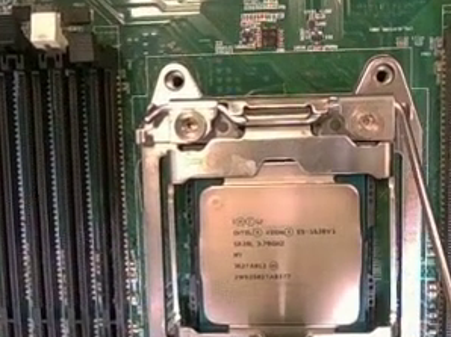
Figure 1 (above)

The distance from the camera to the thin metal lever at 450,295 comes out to sixteen centimetres.
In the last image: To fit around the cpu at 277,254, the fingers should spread four centimetres.
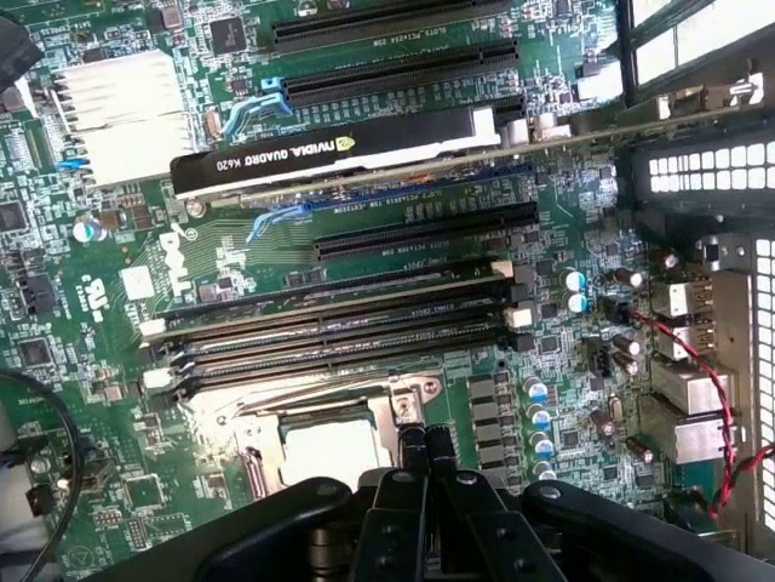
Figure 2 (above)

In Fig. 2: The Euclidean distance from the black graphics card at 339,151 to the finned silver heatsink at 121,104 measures eleven centimetres.
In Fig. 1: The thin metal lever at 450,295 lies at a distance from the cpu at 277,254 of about five centimetres.
